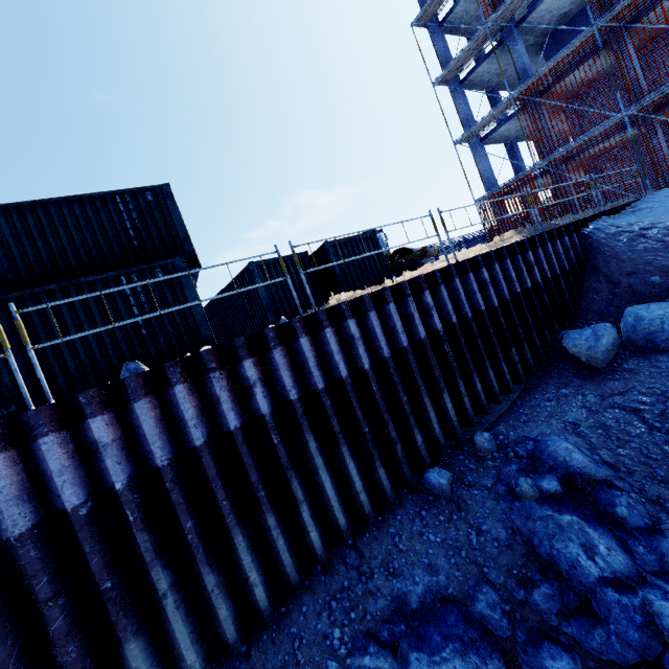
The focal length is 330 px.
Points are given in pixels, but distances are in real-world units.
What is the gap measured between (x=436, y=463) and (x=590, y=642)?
2.94 metres

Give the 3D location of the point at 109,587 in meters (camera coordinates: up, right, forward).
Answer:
(-3.02, -2.68, 3.98)

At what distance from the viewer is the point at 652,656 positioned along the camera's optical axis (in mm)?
3633

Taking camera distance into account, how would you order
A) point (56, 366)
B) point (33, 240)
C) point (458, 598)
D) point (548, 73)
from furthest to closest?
1. point (548, 73)
2. point (33, 240)
3. point (56, 366)
4. point (458, 598)

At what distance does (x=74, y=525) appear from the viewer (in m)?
3.92

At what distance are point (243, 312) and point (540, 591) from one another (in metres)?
11.3

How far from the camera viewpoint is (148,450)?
4.39 m

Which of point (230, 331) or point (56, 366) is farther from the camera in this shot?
point (230, 331)

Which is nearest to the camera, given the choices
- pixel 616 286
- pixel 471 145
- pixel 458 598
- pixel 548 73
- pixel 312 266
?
pixel 458 598

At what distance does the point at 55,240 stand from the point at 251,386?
24.2 ft

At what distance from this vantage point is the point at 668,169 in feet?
46.8

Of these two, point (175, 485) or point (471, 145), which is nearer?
point (175, 485)

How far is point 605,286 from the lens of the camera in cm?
925

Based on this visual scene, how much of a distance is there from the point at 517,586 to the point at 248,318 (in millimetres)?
10774

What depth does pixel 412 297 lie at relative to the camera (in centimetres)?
699

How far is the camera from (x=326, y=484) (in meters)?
5.40

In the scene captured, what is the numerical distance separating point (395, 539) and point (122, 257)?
9329 mm

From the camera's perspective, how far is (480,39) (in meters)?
19.0

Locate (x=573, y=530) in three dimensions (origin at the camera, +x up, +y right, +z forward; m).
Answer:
(-2.74, 3.33, 4.67)

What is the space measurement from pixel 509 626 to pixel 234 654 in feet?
11.8

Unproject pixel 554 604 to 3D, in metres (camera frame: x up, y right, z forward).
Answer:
(-3.42, 2.78, 4.23)

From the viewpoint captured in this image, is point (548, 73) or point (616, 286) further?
point (548, 73)

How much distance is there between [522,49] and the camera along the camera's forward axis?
18.9 m
